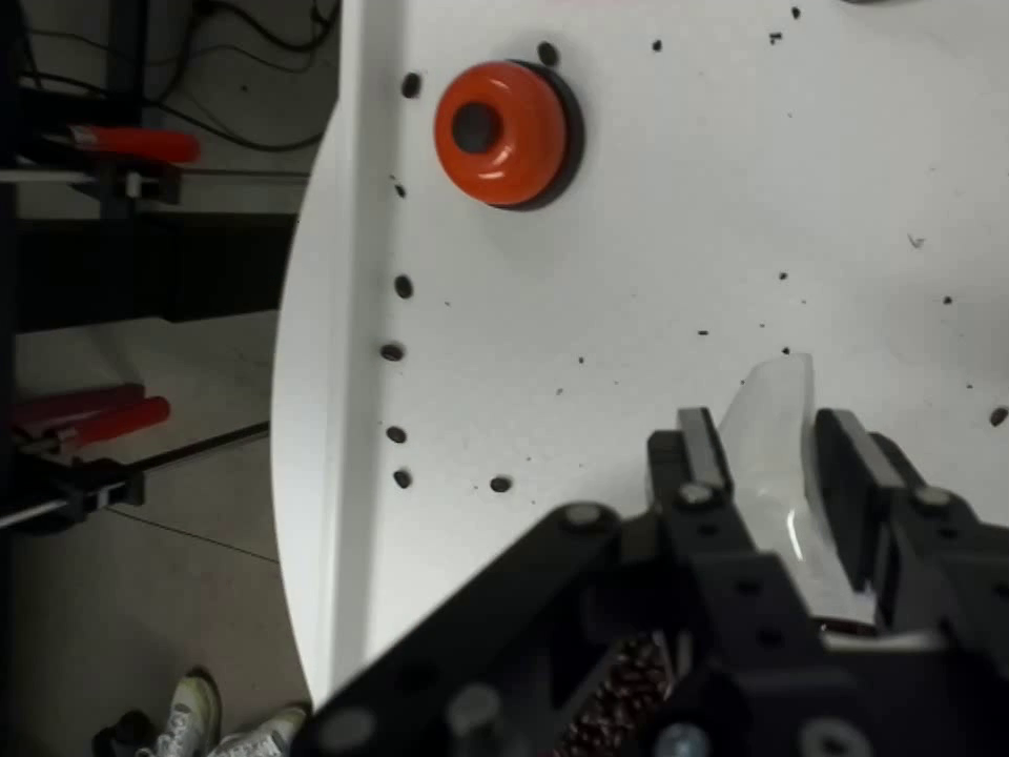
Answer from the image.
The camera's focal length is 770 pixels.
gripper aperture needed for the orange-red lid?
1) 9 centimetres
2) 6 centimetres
2
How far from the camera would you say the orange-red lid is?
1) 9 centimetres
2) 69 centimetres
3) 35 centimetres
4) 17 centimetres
3
